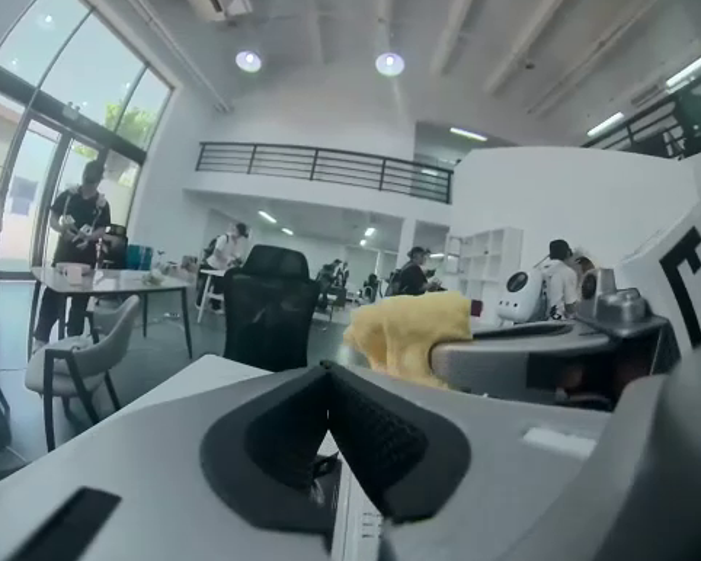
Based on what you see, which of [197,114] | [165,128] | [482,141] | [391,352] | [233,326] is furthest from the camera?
[482,141]

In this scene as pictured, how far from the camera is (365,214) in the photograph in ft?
14.761

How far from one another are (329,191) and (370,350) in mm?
4463

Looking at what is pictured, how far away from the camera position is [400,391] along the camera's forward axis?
8.1 centimetres

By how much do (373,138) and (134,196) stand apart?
518.0 cm

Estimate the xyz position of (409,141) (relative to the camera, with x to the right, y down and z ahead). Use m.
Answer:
(1.371, -3.048, 4.260)

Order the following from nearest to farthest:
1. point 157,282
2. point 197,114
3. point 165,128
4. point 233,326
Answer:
point 233,326 < point 157,282 < point 165,128 < point 197,114

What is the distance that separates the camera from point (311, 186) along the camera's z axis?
418.7cm

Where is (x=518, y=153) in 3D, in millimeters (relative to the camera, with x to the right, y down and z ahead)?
(2258, -1592, 2248)

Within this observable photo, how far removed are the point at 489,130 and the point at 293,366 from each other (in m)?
6.163

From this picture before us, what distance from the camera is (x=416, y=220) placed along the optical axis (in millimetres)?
4256

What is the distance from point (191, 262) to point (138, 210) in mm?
1973

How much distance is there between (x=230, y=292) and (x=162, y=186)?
4.524 meters

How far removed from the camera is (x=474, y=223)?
3289 mm

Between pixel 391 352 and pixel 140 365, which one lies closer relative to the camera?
pixel 391 352

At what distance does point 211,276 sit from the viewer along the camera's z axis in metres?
2.726

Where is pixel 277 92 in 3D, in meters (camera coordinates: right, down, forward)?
(-1.724, -4.584, 4.025)

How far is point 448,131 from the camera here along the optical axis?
436.9 centimetres

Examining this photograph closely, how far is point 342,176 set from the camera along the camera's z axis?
429.0cm

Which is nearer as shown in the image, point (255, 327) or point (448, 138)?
point (255, 327)

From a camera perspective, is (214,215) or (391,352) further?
(214,215)

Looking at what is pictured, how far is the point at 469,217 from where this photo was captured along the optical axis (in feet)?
11.426

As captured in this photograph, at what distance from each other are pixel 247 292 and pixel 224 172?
15.079 ft
